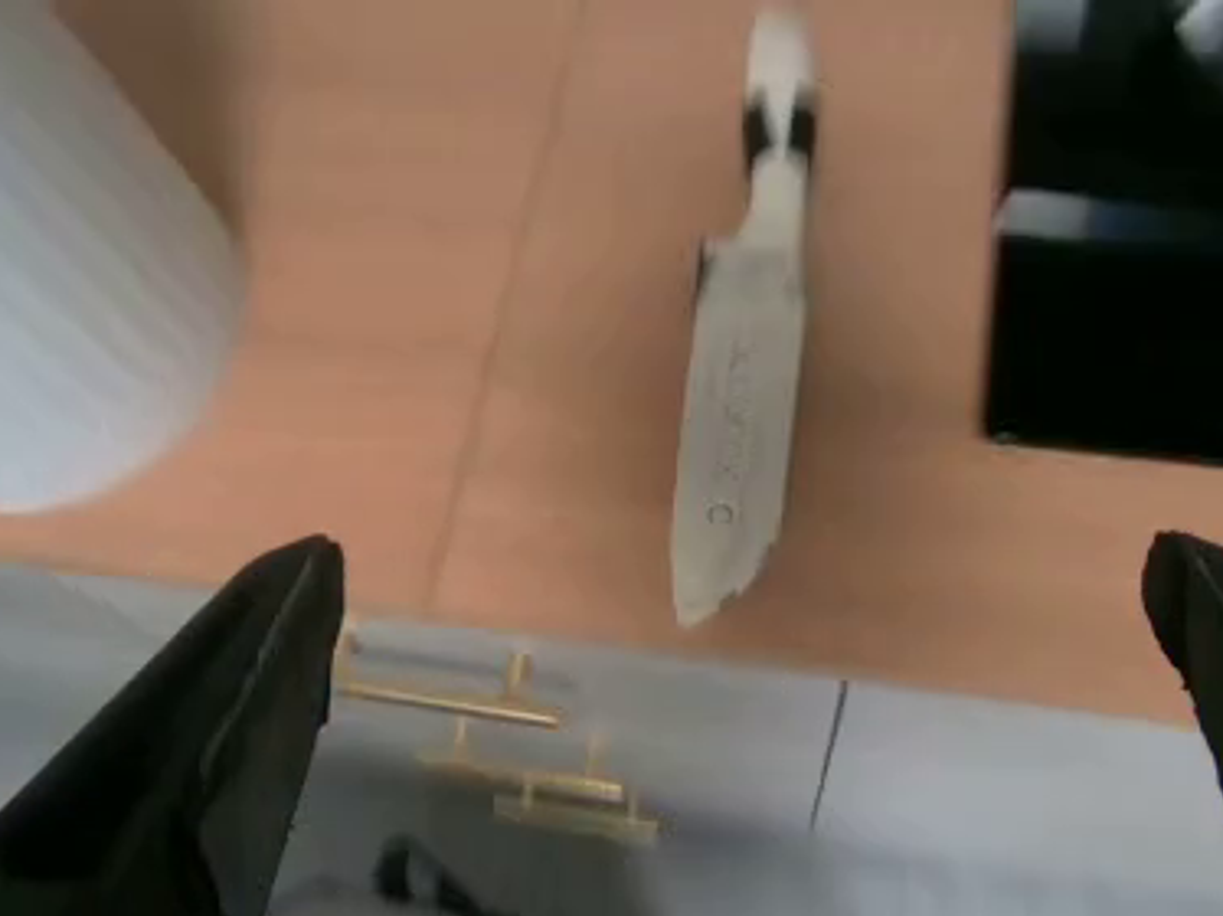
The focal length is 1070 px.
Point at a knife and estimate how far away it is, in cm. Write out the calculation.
Position in the image: (747, 322)
Endpoints: (694, 314), (801, 326)
Size in the image = sqrt((801 - 694)**2 + (326 - 314)**2) = 108 px
Physical size ~ 4.2 cm
Depth = focal length * physical size / size in the image = 1070 * 4.2 / 108 = 41.6 cm
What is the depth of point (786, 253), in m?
0.417
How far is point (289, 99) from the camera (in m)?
0.487
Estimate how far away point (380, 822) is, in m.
1.200
